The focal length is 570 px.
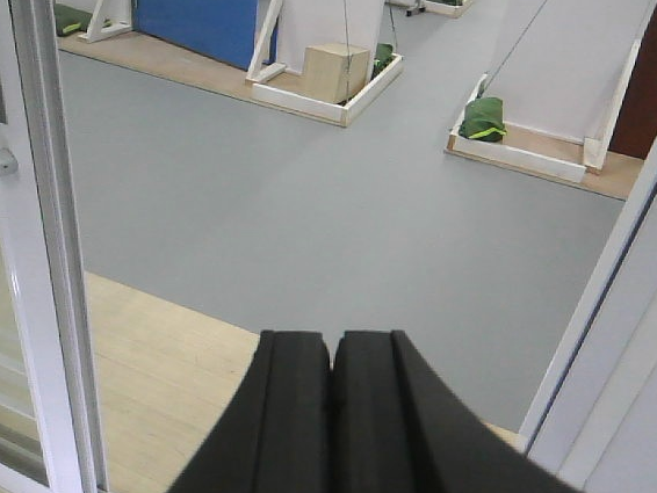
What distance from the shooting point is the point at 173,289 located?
1.668 m

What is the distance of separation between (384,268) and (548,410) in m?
1.314

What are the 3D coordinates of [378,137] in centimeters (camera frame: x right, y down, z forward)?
(23.9, -52.3, 272.2)

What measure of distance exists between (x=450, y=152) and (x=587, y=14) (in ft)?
2.933

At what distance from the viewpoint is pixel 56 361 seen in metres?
0.846

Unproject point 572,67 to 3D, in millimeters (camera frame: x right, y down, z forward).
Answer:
(1182, -868, 2764)

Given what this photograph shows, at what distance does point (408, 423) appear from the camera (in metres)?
0.086

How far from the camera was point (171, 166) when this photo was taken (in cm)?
225.9

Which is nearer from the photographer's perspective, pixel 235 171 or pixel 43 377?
pixel 43 377

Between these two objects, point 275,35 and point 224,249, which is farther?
point 275,35

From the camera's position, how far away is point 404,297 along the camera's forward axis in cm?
177.1

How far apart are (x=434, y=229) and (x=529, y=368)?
669 mm

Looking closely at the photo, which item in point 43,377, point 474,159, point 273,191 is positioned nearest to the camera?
point 43,377

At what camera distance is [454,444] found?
0.077 metres

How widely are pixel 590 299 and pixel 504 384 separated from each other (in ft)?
3.525

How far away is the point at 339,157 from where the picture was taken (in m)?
2.500

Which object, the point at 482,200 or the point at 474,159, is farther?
the point at 474,159

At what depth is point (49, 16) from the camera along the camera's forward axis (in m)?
0.603

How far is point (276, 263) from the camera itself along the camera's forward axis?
182.8 centimetres

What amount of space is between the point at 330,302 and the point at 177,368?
0.491 m

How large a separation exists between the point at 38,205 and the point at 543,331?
1.459 metres

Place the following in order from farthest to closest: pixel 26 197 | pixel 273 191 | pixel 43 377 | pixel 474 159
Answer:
pixel 474 159 > pixel 273 191 > pixel 43 377 > pixel 26 197

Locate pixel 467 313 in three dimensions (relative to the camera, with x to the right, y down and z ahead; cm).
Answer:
(41.7, 20.2, 174.8)
